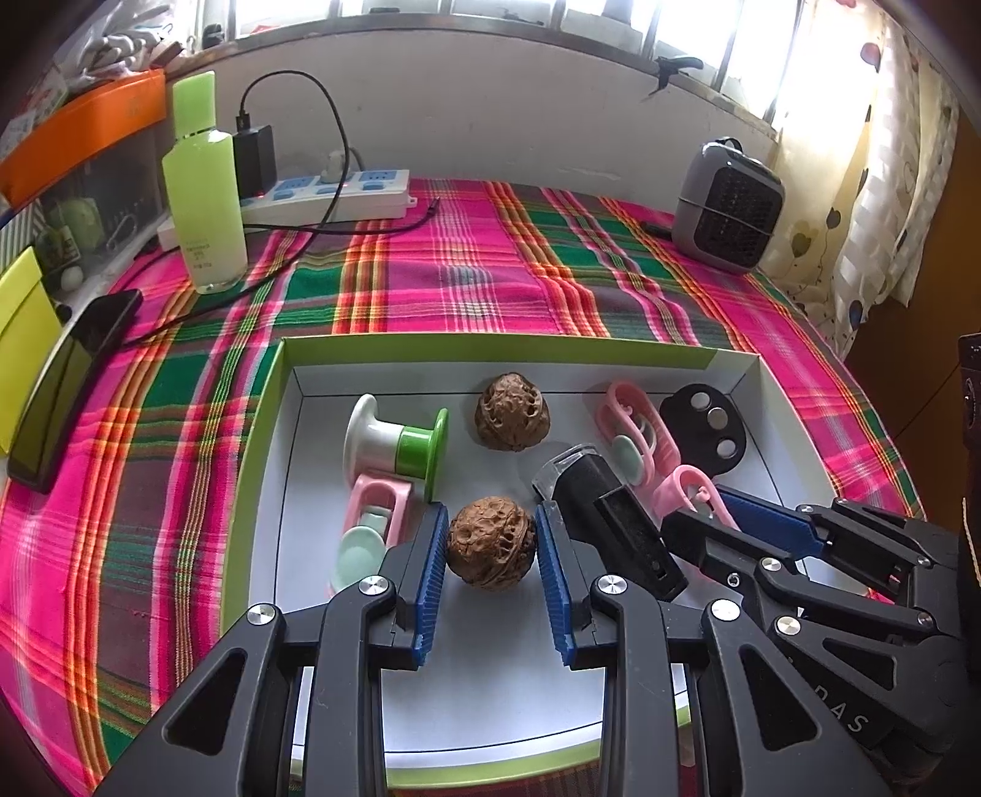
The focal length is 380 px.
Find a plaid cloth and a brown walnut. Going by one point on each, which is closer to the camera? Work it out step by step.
Plaid cloth: at (491, 264), depth ≈ 25.2 cm
Brown walnut: at (491, 543), depth ≈ 10.4 cm
Comparison: 10.4 < 25.2
Answer: brown walnut
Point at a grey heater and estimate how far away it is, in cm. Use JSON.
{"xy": [727, 206], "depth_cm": 27.5}
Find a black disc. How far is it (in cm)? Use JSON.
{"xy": [706, 427], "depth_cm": 15.6}
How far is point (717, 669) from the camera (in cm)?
5.0
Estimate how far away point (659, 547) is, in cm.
11.6
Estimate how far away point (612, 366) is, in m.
0.167
